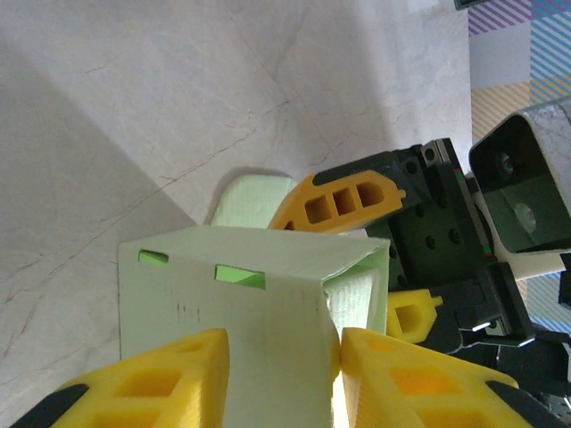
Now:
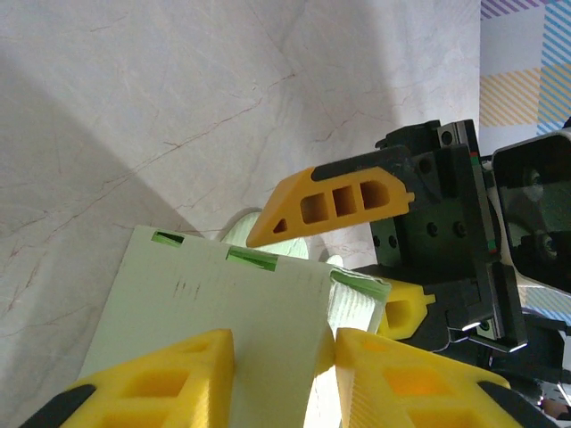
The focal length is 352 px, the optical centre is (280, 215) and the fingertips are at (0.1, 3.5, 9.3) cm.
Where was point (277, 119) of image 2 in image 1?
[273, 146]
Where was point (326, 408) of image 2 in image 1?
out of view
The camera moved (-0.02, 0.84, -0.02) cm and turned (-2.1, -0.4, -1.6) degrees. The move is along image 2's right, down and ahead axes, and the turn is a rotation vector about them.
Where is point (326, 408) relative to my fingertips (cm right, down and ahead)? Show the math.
Same point in image 1: out of view, so can't triangulate
Estimated depth ≈ 8.8 cm
Right of the camera = (x - centre x) * depth / focal length = (326 - 280) * 8.8 / 352 = 1.2 cm
Down from the camera = (y - centre y) * depth / focal length = (408 - 215) * 8.8 / 352 = 4.8 cm
Offset = (right, down, depth) - fingertips = (1.2, 4.8, 8.8) - (0.1, 3.5, 9.3) = (1.1, 1.3, -0.5) cm
Would the fingertips close on that exact spot? maybe
